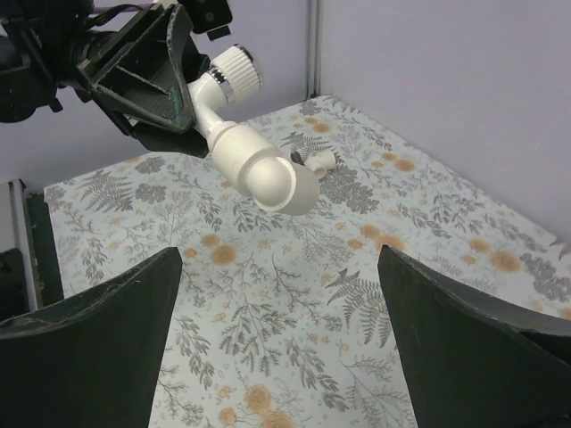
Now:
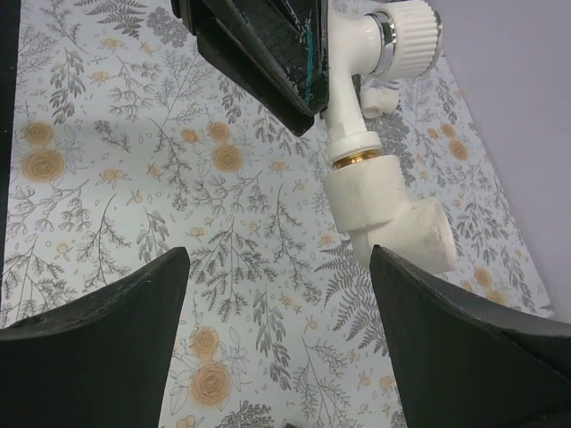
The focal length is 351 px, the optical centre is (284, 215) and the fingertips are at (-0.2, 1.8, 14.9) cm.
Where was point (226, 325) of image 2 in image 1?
[270, 378]
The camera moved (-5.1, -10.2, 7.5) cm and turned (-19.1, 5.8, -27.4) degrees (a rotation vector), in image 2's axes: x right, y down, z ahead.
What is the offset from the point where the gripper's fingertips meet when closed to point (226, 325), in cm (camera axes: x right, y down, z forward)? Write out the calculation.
Same point in image 1: (270, 378)
Lens distortion: small
Without the rotation = (270, 378) rotated by (19.1, -5.8, 27.4) degrees = (195, 226)
Parallax in y = 226 − 325 = -99 px
Pixels from centre = 226 − 215 = 11 px
Depth = (focal length × move down − pixels from centre × move ahead) / parallax = (351 × (-10.2) − 11 × 7.5) / (-99) = (-3580.2 − 82.5) / (-99) = -3662.7 / (-99) = 37.0 cm
Right of the camera = (x − centre x) × depth / focal length = (226 − 284) × 37.0 / 351 = -6.1 cm
Down from the camera = (y − centre y) × depth / focal length = (325 − 215) × 37.0 / 351 = 11.6 cm
From the fingertips = (right, down, depth) − fingertips = (-6.1, 11.6, 37.0) − (-0.2, 1.8, 14.9) = (-5.9, 9.8, 22.1) cm
Between the fingers? no
